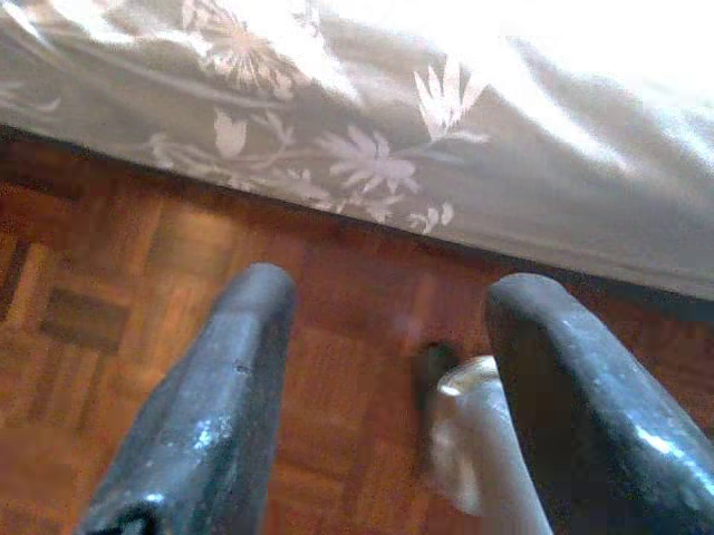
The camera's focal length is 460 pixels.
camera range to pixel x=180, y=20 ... 11.1 inches
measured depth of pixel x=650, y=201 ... 11.6 inches
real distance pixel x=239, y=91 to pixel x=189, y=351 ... 11.2 inches
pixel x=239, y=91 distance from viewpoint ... 12.4 inches
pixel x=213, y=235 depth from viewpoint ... 26.8 inches
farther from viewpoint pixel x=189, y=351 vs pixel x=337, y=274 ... pixel x=337, y=274
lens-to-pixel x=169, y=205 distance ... 27.0 inches
